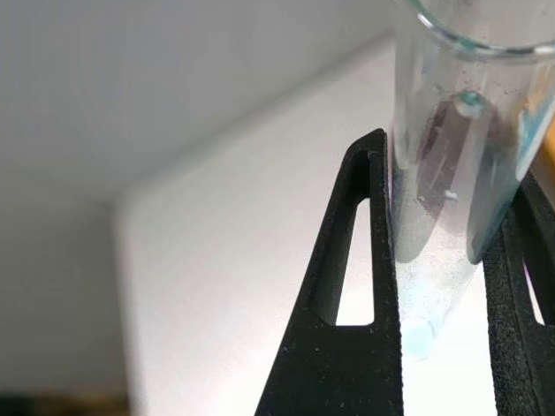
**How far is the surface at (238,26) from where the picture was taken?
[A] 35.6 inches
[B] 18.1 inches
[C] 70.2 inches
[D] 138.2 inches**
B

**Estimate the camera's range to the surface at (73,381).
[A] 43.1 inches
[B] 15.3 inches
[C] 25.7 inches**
A

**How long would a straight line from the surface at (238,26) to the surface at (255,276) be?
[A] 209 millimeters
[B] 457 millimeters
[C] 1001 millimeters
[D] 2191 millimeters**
A

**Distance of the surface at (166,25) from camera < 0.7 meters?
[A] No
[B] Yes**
B

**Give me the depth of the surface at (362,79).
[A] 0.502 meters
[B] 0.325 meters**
A

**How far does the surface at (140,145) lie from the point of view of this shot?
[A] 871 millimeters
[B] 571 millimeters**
B

